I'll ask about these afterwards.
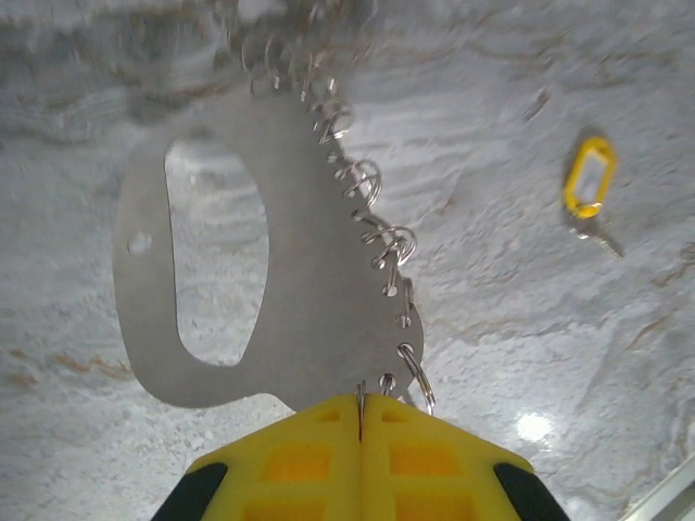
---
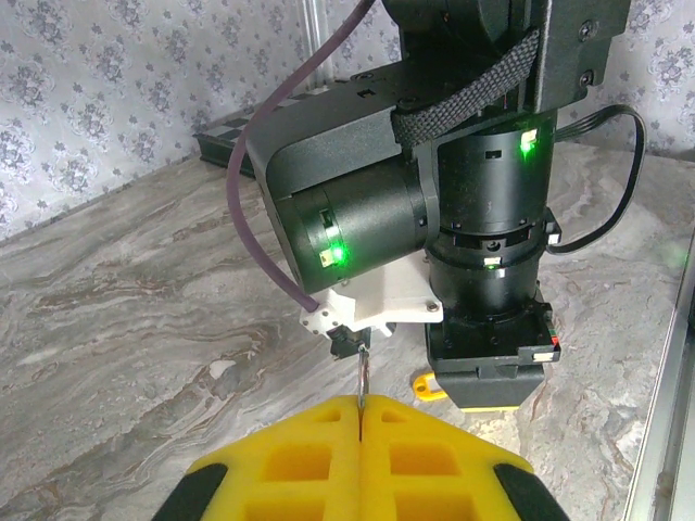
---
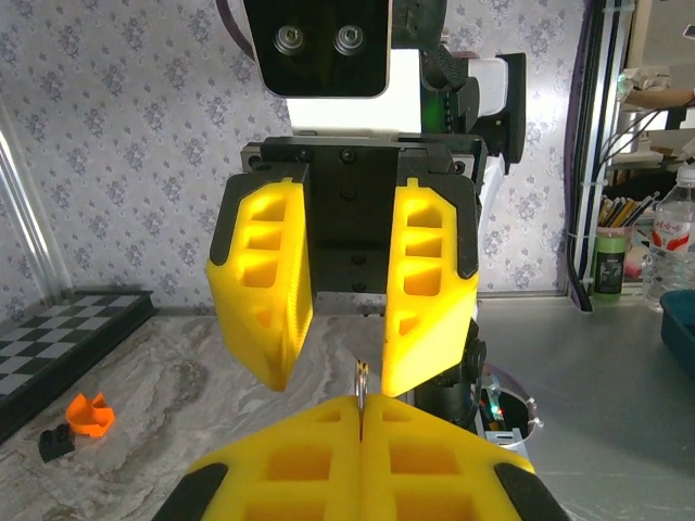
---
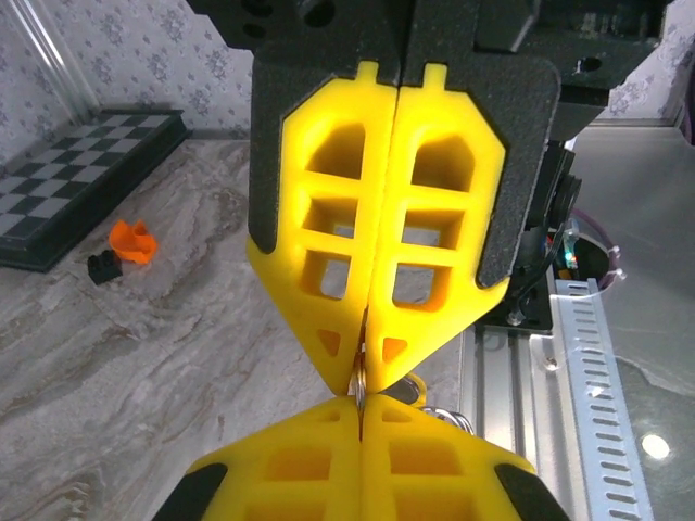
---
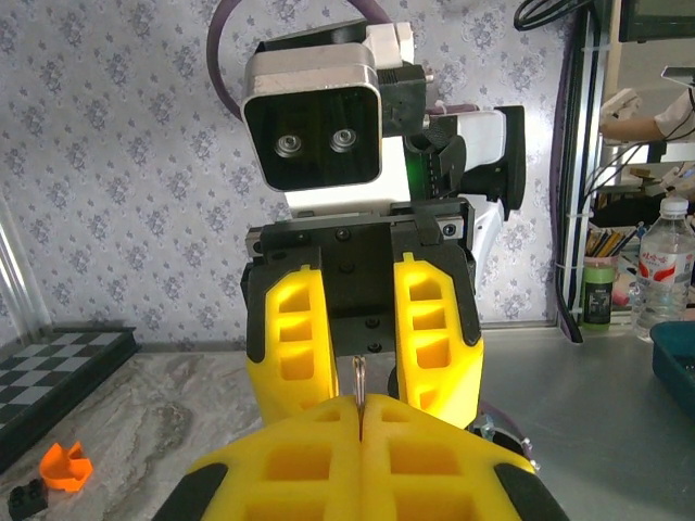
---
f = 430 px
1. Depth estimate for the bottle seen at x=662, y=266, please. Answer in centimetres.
It's about 62.8 cm away.
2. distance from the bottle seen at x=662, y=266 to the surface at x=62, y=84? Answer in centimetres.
About 99.7 cm apart.
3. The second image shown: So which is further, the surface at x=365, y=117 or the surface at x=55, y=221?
It's the surface at x=55, y=221.
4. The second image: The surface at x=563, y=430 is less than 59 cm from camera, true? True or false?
True.
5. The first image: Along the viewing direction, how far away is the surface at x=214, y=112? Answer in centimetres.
That's 18.0 cm.
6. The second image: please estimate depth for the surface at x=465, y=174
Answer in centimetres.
Around 17.2 cm.
